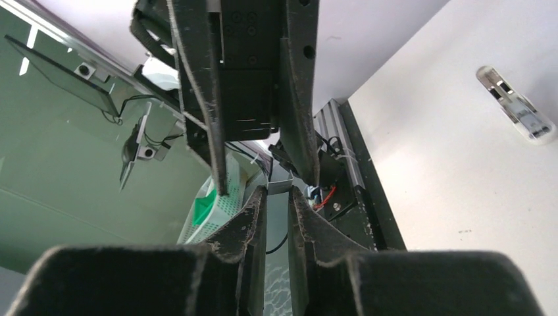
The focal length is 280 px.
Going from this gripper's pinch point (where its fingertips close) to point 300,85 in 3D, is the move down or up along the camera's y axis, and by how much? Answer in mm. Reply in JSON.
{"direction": "up", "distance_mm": 58}

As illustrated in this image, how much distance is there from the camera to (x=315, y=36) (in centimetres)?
17.1

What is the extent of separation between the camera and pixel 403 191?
0.42 meters

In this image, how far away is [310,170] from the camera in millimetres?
142

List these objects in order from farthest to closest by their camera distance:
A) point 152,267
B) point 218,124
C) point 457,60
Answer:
point 457,60
point 218,124
point 152,267

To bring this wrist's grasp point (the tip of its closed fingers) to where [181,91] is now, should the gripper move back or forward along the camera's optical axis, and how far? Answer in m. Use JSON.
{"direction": "forward", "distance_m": 0.027}

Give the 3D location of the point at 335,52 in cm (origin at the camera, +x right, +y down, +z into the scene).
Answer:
(13.7, -27.0, 72.3)

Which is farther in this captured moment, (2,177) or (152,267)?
(2,177)

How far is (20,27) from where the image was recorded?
688mm

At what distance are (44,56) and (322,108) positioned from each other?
66.9 cm

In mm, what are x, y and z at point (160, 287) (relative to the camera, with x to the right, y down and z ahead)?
(-13, 14, 31)

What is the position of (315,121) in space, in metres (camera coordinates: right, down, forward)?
(0.097, -0.106, 0.813)

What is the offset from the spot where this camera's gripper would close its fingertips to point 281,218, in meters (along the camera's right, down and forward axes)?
(0.003, 0.123, 0.506)

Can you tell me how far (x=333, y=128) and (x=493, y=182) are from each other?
0.41 m

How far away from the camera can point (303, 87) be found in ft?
0.52

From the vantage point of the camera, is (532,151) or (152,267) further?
(532,151)

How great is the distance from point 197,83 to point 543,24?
0.48 metres

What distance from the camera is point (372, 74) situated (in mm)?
751

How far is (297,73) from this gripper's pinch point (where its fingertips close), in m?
0.07

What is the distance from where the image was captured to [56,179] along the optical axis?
123.0 cm

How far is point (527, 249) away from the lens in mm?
262

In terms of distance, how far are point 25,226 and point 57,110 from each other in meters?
0.63

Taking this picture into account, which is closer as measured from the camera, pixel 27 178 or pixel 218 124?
pixel 218 124

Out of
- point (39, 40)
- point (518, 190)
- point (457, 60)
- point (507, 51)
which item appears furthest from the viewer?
point (39, 40)

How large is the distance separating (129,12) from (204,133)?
0.64 metres

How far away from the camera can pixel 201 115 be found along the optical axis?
177mm

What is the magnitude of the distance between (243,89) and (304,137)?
0.07m
